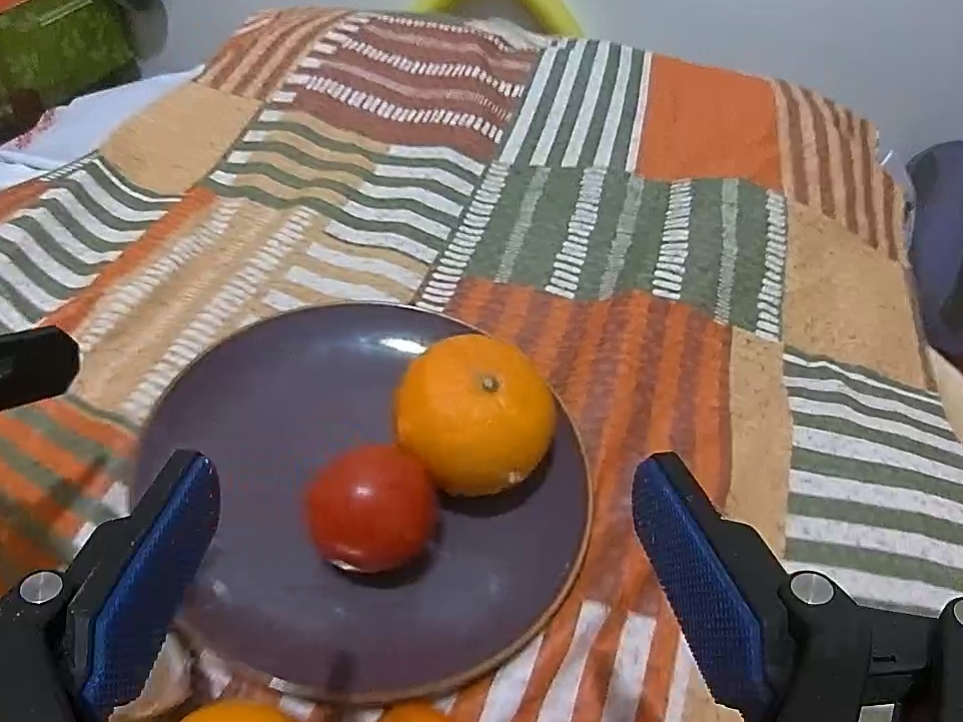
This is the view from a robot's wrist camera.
Prompt: From where this photo was taken, how far away is the green box (millimeters)? Digits only.
Response: 1234

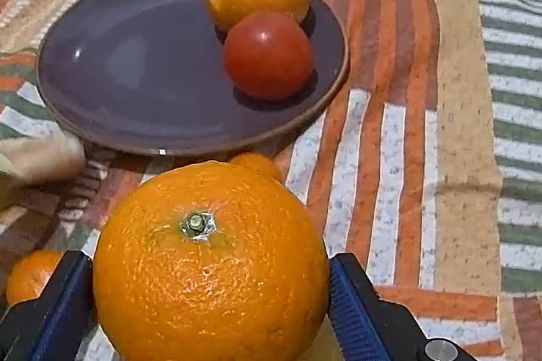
Prompt: From where this photo was taken, how far away is the red tomato (millimeters)? Digits only.
Response: 227

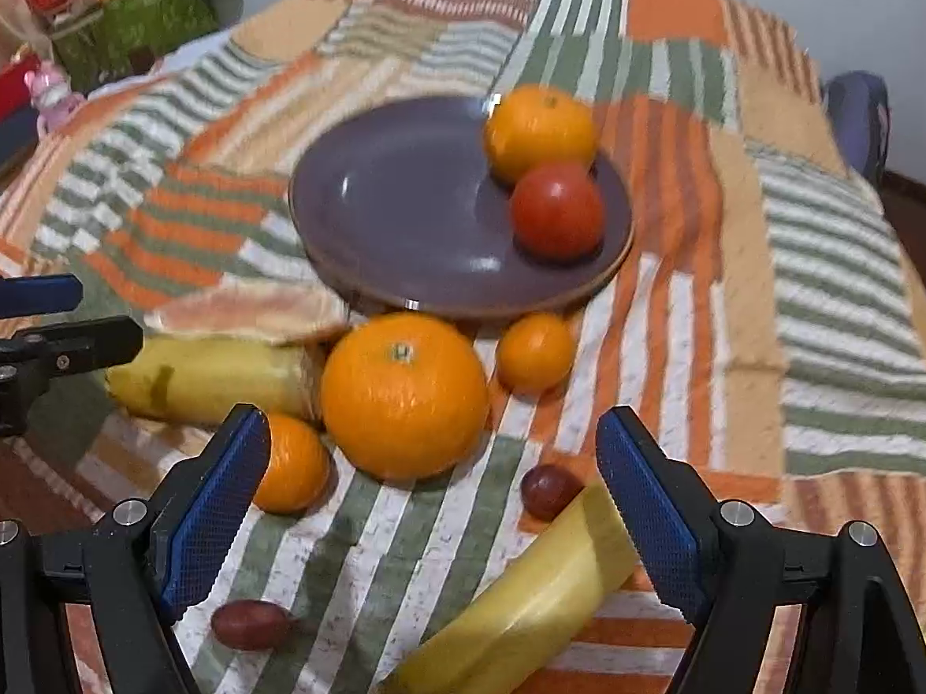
Prompt: From where this photo was taken, how far away is the red tomato (millimeters)? Digits only.
Response: 221

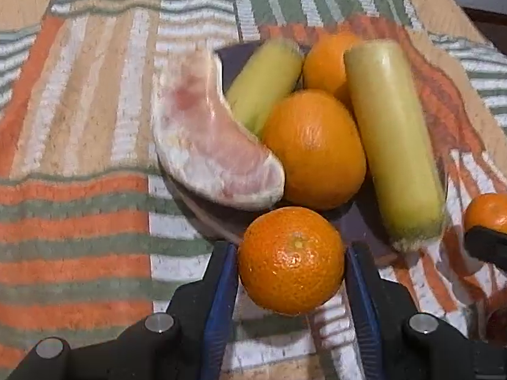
Prompt: From where this photo was taken, how far away is the peeled pomelo wedge (millimeters)? Digits only.
Response: 175

